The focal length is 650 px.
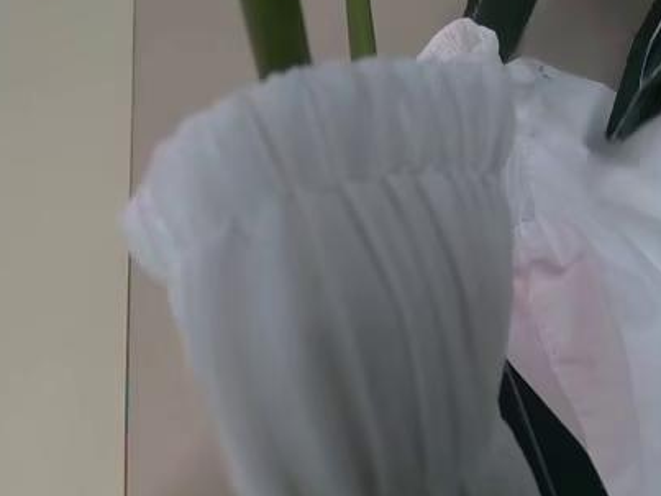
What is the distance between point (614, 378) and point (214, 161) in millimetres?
200

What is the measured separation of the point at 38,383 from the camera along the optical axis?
31.2 cm

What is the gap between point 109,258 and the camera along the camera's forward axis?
1.112 feet

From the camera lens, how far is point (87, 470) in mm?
278

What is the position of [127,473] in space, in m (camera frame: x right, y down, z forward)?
(-0.085, 0.094, 0.262)

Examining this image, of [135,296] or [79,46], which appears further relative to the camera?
[79,46]

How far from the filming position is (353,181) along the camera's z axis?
2.67 inches

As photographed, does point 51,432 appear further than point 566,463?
Yes

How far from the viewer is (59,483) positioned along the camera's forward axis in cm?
27.8

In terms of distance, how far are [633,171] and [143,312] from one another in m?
0.22

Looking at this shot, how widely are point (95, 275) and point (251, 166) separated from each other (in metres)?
0.29

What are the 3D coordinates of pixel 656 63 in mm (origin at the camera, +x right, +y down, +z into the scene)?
(96, -54, 193)

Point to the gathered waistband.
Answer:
(351,322)

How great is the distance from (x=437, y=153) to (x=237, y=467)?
0.133 feet

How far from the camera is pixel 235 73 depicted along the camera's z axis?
379 mm

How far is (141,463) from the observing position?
0.26m

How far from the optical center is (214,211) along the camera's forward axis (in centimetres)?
7.0

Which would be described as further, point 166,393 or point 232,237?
point 166,393
